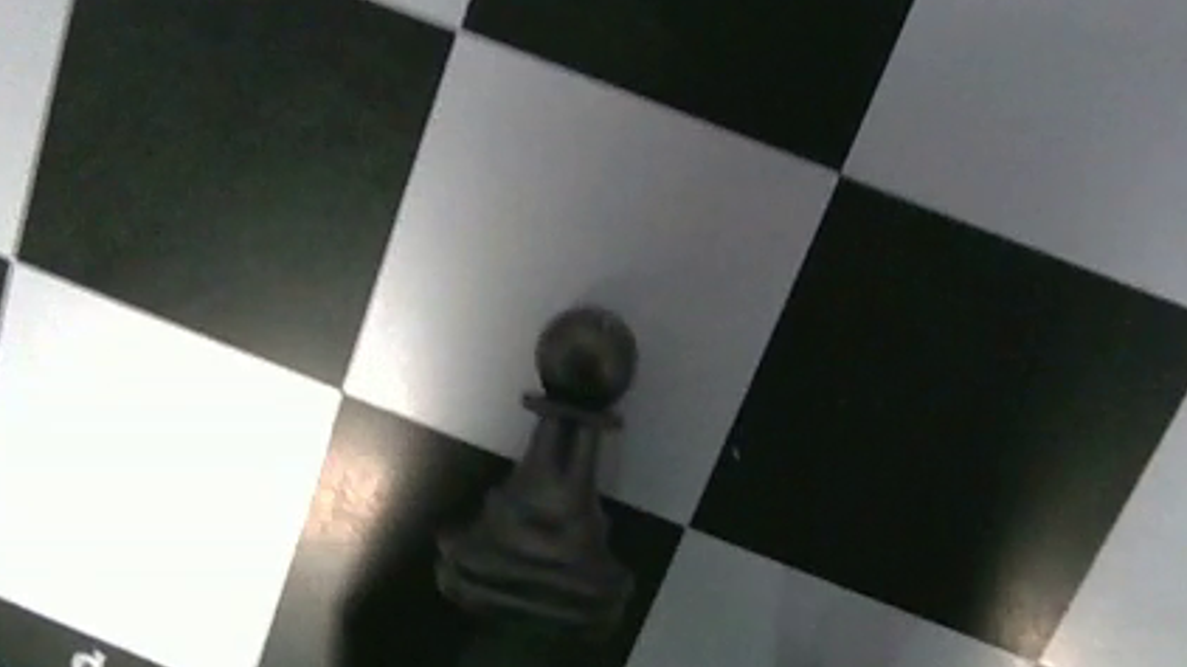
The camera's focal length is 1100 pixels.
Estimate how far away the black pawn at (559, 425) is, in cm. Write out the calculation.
Real span ≈ 2.8 cm
Endpoints: (526, 618), (580, 307)
Apparent span = sqrt((580 - 526)^2 + (618 - 307)^2) = 316 px
Depth = focal length * real span / apparent span = 1100 * 2.8 / 316 = 9.7 cm
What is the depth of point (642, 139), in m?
0.086
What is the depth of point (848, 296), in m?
0.087
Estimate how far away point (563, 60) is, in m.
0.085
